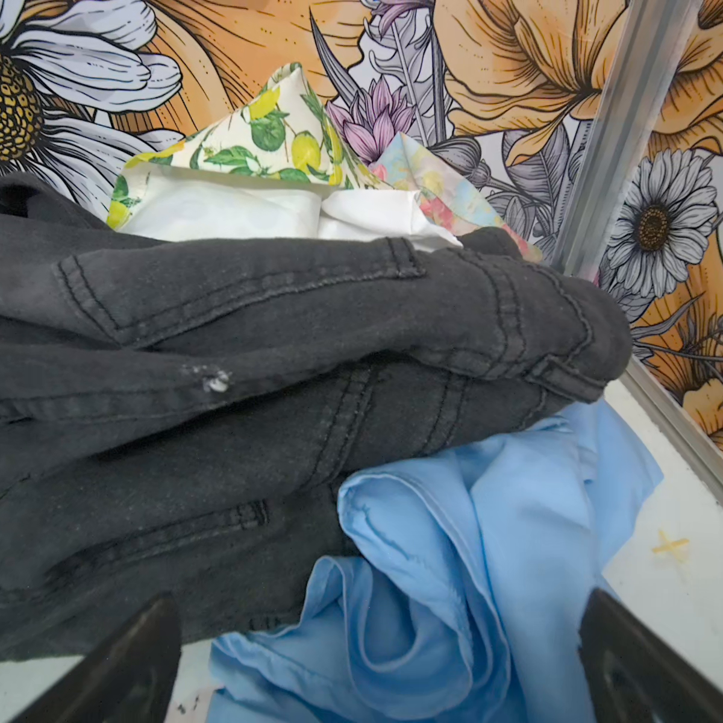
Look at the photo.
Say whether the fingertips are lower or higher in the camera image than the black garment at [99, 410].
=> In the camera image, the fingertips appear lower than the black garment at [99, 410].
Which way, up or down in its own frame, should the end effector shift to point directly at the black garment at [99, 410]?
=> It's up.
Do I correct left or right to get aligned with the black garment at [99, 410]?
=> I'd say left.
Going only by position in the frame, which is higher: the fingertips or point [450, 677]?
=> The fingertips are higher in the frame.
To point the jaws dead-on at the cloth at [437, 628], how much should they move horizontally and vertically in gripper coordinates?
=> Move the gripper 20 millimeters to the right and 39 millimeters down.
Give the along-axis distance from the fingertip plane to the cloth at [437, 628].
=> That'd be 22 millimeters.
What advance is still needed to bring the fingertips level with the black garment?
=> Roughly 44 millimeters.
